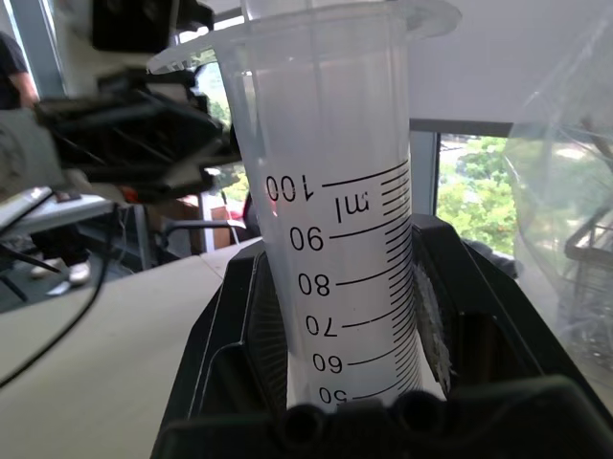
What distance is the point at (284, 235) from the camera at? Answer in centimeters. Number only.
7.5
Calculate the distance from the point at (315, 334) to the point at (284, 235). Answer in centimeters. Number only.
2.3
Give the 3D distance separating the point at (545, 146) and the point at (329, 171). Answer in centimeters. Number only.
31.4
